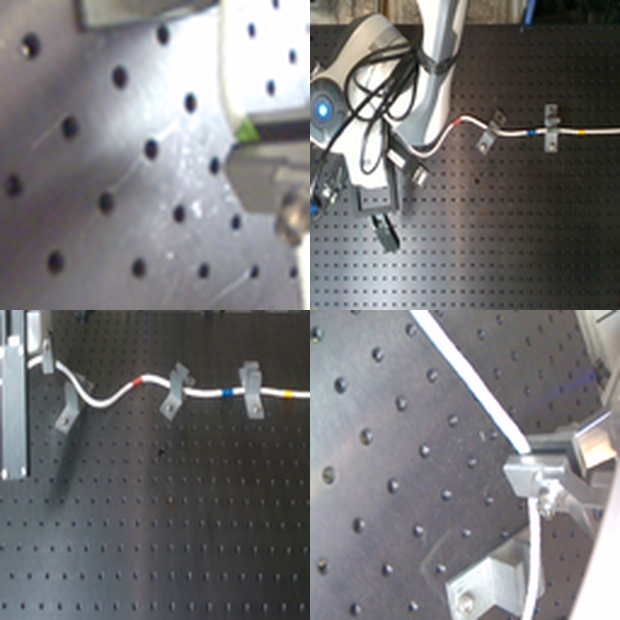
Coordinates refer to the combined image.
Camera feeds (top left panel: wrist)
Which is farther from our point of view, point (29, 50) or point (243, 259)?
point (243, 259)

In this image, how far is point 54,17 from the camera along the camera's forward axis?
0.452 ft

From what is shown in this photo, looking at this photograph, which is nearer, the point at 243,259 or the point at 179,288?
the point at 179,288

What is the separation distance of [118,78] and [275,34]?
0.297ft

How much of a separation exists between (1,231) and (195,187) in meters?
0.082

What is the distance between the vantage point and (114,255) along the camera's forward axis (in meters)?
0.153

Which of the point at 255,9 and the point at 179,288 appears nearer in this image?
the point at 179,288

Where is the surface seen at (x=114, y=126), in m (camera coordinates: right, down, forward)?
(-0.015, -0.008, 0.153)

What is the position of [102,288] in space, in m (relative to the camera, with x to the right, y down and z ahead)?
(-0.019, 0.036, 0.150)

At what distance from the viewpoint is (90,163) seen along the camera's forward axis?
14.7 centimetres

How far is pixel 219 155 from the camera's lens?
18.4cm

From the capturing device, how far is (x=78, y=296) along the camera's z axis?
145mm

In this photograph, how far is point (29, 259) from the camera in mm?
134

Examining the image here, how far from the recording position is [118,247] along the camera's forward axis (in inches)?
6.07

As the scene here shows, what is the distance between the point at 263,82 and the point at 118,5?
8.7 cm

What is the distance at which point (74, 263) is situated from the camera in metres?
0.144

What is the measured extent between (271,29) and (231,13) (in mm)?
82

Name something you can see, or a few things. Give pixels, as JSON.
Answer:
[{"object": "cable", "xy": [223, 42]}]
